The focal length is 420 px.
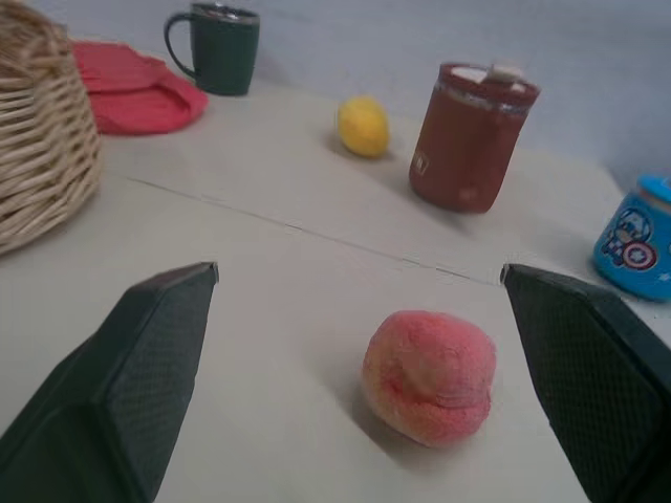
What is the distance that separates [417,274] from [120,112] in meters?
0.339

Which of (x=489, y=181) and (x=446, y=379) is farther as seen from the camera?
(x=489, y=181)

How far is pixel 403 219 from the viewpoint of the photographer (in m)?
0.376

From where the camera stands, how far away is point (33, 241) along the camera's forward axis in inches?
10.15

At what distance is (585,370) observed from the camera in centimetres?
7.0

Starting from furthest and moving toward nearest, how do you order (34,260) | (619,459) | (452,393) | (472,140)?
(472,140)
(34,260)
(452,393)
(619,459)

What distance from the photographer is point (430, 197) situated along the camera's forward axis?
406 millimetres

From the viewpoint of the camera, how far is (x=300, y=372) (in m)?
0.213

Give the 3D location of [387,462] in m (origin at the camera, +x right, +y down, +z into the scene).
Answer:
(0.025, 0.093, 0.179)

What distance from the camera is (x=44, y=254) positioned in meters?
0.251

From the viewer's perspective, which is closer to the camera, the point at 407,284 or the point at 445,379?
the point at 445,379

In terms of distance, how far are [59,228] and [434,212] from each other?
310 millimetres

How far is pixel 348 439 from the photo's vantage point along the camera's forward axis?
186 mm

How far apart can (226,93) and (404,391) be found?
0.515 m

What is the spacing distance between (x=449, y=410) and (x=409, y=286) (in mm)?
126

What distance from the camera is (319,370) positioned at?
0.709 feet

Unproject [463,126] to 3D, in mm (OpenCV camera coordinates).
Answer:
(118, -109, 362)

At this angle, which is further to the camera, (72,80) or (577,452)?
(72,80)

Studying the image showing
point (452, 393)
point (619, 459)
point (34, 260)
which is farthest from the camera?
point (34, 260)

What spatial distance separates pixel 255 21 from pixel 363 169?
0.852 ft

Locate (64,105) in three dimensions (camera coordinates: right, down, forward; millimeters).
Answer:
(-154, -84, 238)

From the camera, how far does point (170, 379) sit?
0.073 metres

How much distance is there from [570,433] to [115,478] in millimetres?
76
